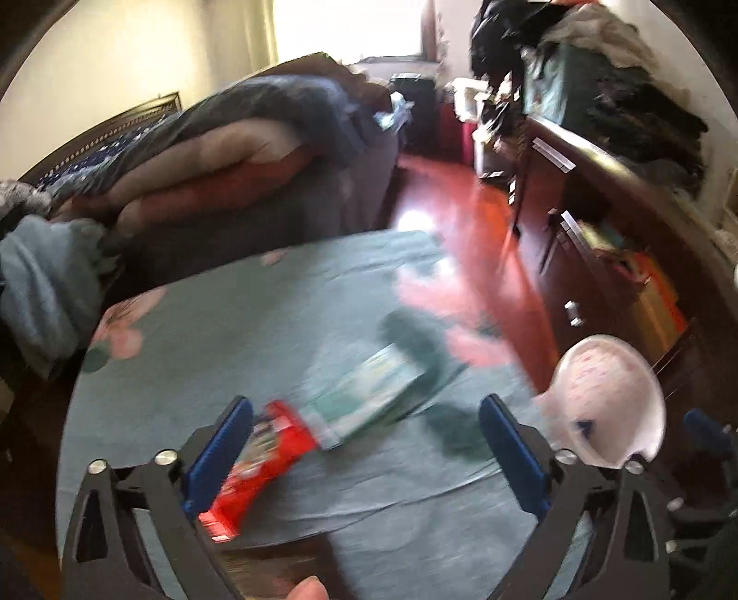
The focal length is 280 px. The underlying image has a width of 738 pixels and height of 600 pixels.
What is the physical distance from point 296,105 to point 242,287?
12.23 inches

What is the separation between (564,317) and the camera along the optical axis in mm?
727

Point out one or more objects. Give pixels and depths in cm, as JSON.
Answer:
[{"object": "red wrapper", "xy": [258, 457], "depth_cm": 15.7}, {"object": "teal flowered cloth", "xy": [258, 314], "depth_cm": 28.9}, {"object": "green-white packet", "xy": [369, 393], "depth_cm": 20.8}]

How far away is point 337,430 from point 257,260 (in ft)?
0.85

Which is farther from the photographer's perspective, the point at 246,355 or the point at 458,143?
the point at 458,143

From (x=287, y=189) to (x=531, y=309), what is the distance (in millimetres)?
931

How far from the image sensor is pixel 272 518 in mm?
155

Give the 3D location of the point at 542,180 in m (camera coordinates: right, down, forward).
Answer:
(0.688, -0.528, 0.844)

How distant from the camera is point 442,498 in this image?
0.527 ft

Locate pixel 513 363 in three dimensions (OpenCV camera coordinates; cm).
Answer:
(13.5, 4.2, 22.8)

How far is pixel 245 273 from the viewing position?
0.34 m

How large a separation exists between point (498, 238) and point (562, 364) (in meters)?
1.12

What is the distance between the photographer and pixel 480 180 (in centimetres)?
174.6

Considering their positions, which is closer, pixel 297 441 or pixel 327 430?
pixel 297 441

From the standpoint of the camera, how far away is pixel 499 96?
1.16 metres

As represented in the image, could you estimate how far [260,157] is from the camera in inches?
14.96

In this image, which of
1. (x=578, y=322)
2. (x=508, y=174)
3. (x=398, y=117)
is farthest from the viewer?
(x=508, y=174)

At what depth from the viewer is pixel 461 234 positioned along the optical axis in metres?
1.28
